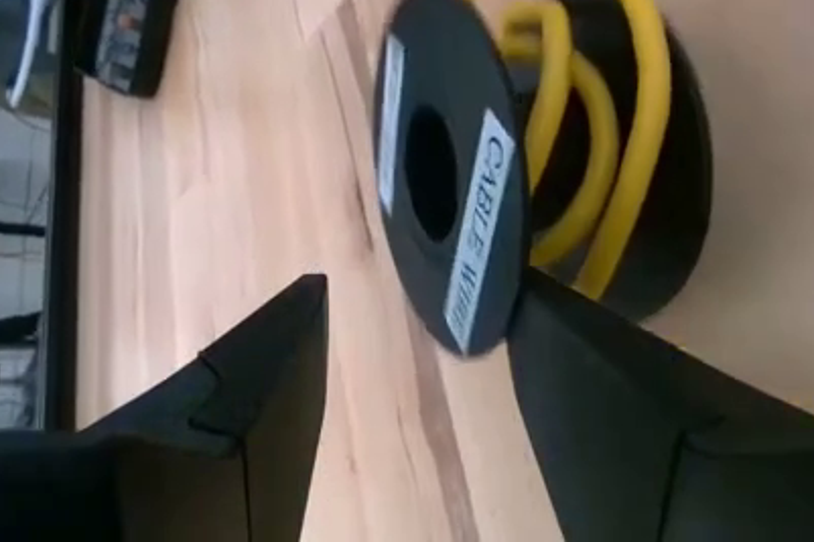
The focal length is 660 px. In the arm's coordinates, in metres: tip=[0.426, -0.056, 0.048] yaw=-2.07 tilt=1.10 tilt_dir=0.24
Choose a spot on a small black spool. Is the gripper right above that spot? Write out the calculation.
Small black spool: at (463, 216)
Spot straight below the gripper: (444, 299)
Offset right in the picture ≈ 0.012 m
Offset up in the picture ≈ 0.010 m
Picture right, in the arm's axes = (cos(yaw), sin(yaw)) = (cos(-2.07), sin(-2.07)) = (-0.479, -0.878)
Picture up, in the arm's axes = (-sin(yaw), cos(yaw)) = (0.878, -0.479)
Move = offset right * picture right + offset up * picture up = 0.012 * (-0.479, -0.878) + 0.010 * (0.878, -0.479) = (0.003, -0.015) m
Target = tip + move = (0.426, -0.056) + (0.003, -0.015) = (0.429, -0.071) m
Distance to move = sqrt(0.003^2 + (-0.015)^2) = 0.015 m
Lined up (within 0.02 m)? 0.015 < 0.02, so yes
